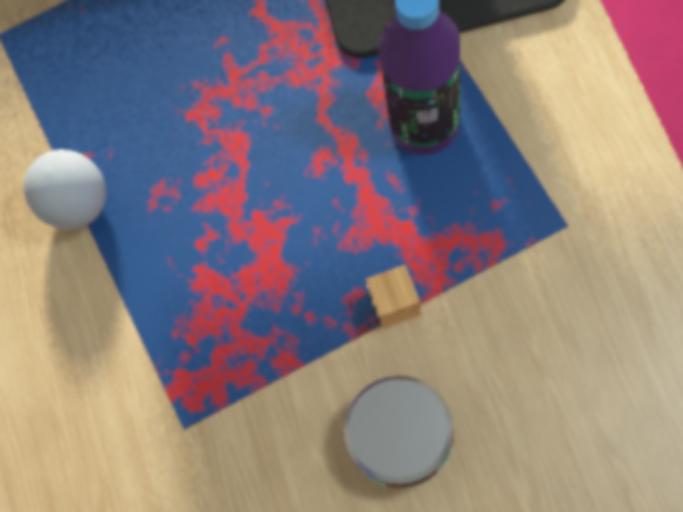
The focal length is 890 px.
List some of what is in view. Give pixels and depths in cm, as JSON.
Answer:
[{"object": "can", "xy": [398, 431], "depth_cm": 67.1}, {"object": "cube", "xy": [394, 296], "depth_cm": 71.3}, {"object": "ball", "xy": [65, 190], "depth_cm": 75.6}]

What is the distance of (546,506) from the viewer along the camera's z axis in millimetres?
669

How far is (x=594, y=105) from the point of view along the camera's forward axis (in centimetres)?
79.5

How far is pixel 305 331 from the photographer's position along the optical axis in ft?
2.45

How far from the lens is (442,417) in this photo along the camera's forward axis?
67.1 centimetres
